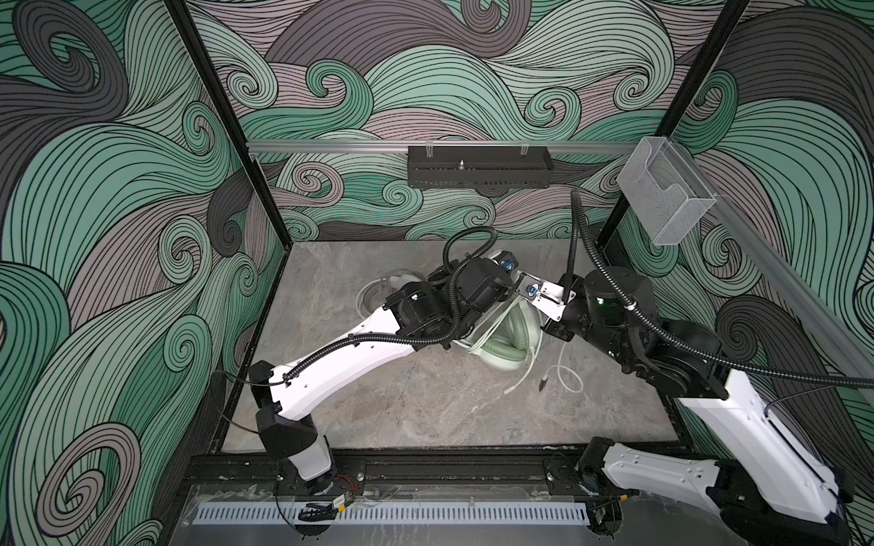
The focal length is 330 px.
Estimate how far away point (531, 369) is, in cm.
63.9
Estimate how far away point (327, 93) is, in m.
0.883
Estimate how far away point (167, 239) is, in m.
0.715
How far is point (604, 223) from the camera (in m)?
1.233
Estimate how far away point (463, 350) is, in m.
0.661
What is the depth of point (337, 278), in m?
1.131
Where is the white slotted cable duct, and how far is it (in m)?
(556, 511), 0.712 m
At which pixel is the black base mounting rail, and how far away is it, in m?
(363, 475), 0.745 m
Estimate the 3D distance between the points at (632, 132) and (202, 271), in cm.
124.4
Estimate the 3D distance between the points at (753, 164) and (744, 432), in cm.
62.4
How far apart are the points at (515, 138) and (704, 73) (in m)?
0.466
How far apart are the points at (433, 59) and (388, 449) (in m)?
0.976
